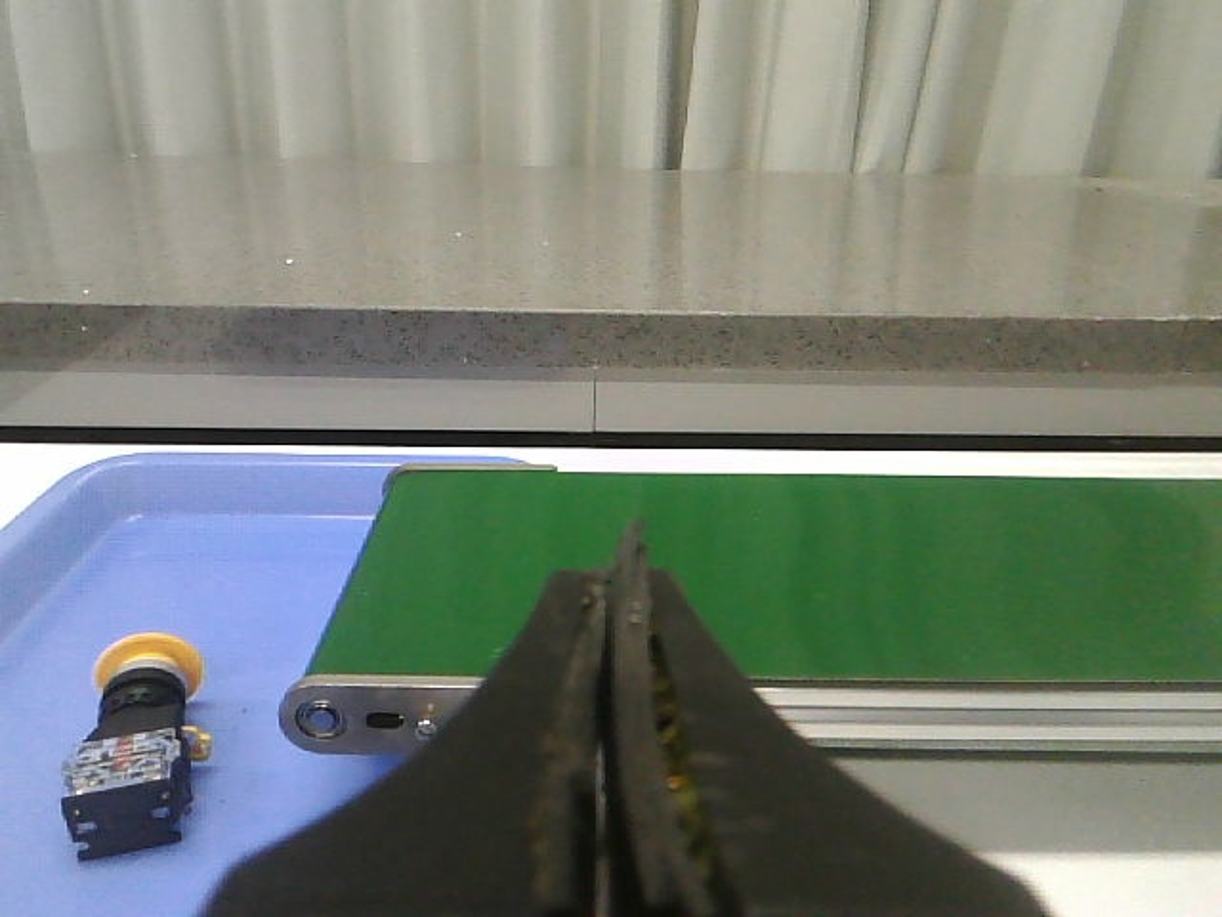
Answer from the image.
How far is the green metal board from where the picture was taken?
about 364mm
